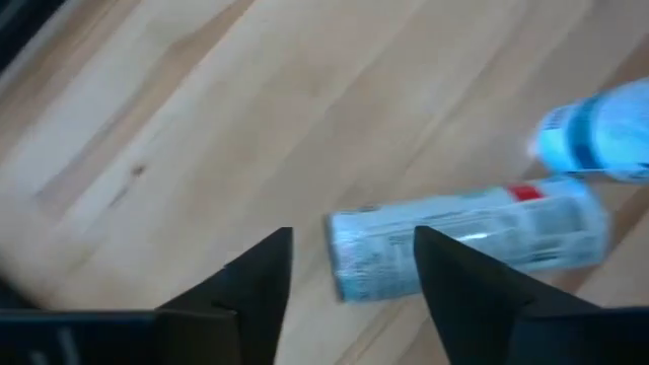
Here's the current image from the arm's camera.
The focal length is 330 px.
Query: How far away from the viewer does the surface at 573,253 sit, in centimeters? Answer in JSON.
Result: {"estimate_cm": 14.6}
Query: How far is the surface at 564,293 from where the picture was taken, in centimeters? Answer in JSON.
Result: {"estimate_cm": 6.3}
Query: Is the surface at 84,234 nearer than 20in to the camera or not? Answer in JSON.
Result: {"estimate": true}
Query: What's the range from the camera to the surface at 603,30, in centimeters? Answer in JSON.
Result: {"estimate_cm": 22.8}
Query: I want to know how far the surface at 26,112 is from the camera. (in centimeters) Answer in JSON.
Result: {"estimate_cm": 22.0}
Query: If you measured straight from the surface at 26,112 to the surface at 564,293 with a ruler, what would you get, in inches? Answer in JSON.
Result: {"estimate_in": 11.9}
